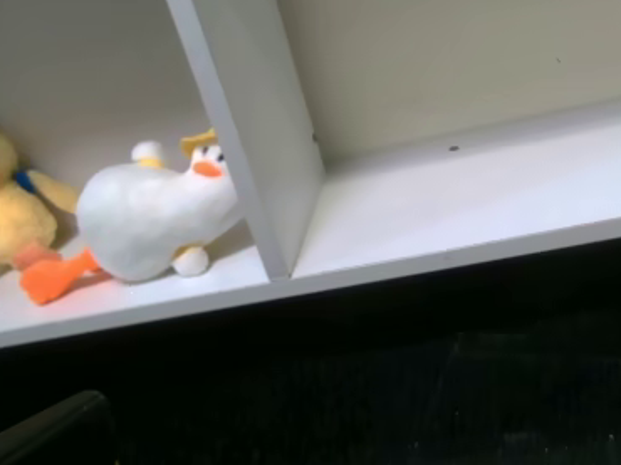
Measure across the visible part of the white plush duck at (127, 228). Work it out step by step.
Physical size: about 7.4 cm
Opposite edges: (116, 166), (137, 280)
Size in pixels = sqrt((137 - 116)^2 + (280 - 166)^2) = 116 px
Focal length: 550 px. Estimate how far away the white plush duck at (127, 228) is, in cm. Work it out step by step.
Distance = focal length * physical size / size in pixels = 550 * 7.4 / 116 = 35.1 cm
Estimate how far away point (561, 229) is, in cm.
30.2
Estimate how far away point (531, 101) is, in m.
0.482
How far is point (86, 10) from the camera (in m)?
0.412
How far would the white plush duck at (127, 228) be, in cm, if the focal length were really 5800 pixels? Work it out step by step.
Distance = focal length * physical size / size in pixels = 5800 * 7.4 / 116 = 370.0 cm
